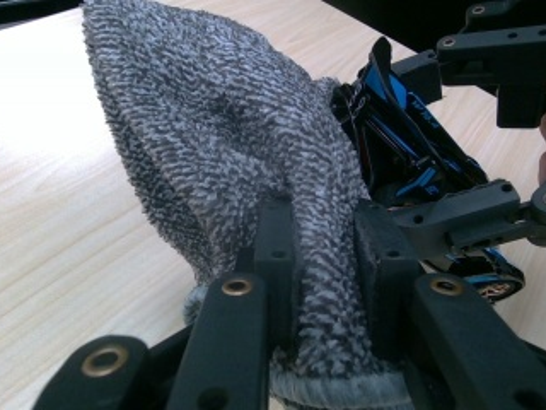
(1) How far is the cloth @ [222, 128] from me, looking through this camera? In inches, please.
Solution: 4.2
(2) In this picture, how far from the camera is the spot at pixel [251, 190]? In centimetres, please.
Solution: 10.0
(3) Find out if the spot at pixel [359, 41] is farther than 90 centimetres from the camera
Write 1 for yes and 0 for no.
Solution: 0
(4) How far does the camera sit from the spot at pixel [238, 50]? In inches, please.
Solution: 4.4
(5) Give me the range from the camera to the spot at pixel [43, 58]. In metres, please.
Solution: 0.318
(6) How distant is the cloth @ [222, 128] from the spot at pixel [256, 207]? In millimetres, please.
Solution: 25
